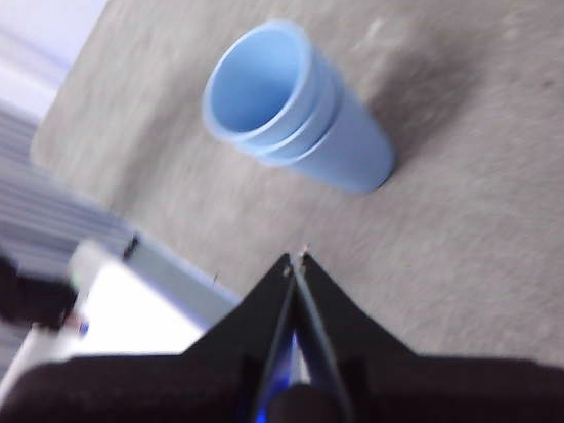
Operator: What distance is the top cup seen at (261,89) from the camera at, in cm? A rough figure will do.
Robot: ~33 cm
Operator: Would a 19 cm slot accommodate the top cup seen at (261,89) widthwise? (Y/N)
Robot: Y
